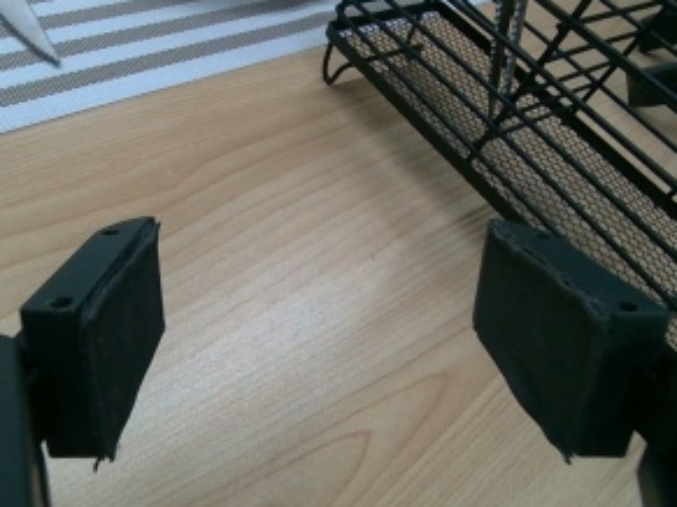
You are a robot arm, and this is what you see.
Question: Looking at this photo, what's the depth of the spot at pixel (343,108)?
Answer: 260 millimetres.

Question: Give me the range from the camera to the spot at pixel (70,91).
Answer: 217 millimetres.

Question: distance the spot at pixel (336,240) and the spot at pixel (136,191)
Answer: 84 millimetres.

